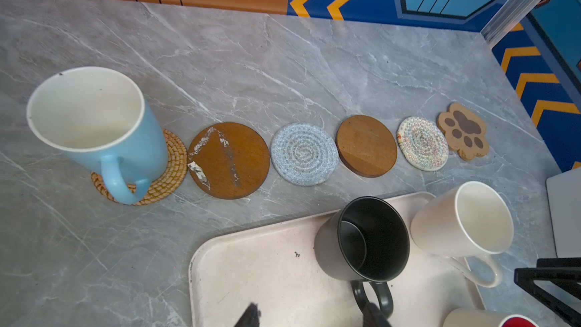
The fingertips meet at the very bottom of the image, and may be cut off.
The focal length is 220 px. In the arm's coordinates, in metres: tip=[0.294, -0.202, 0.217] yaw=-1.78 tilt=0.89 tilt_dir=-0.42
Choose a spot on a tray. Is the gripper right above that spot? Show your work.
Tray: at (256, 270)
Going straight down, the gripper lands at: (269, 300)
Error right in the picture: about -0.018 m
Error up in the picture: about 0.033 m
Picture right, in the arm's axes = (cos(yaw), sin(yaw)) = (cos(-1.78), sin(-1.78)) = (-0.208, -0.978)
Picture up, in the arm's axes = (-sin(yaw), cos(yaw)) = (0.978, -0.208)
Move = error right * picture right + error up * picture up = -0.018 * (-0.208, -0.978) + 0.033 * (0.978, -0.208) = (0.036, 0.011) m
New position = tip + move = (0.294, -0.202) + (0.036, 0.011) = (0.330, -0.191) m
Length of the move = sqrt(0.036^2 + 0.011^2) = 0.038 m
Lined up (within 0.02 m)? 0.038 >= 0.02, so no
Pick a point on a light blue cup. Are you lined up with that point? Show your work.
Light blue cup: at (100, 131)
Going straight down, the gripper lands at: (269, 300)
Error right in the picture: about -0.202 m
Error up in the picture: about 0.165 m
Picture right, in the arm's axes = (cos(yaw), sin(yaw)) = (cos(-1.78), sin(-1.78)) = (-0.208, -0.978)
Picture up, in the arm's axes = (-sin(yaw), cos(yaw)) = (0.978, -0.208)
Move = error right * picture right + error up * picture up = -0.202 * (-0.208, -0.978) + 0.165 * (0.978, -0.208) = (0.203, 0.163) m
New position = tip + move = (0.294, -0.202) + (0.203, 0.163) = (0.497, -0.039) m
Length of the move = sqrt(0.203^2 + 0.163^2) = 0.260 m
Lined up (within 0.02 m)? 0.260 >= 0.02, so no
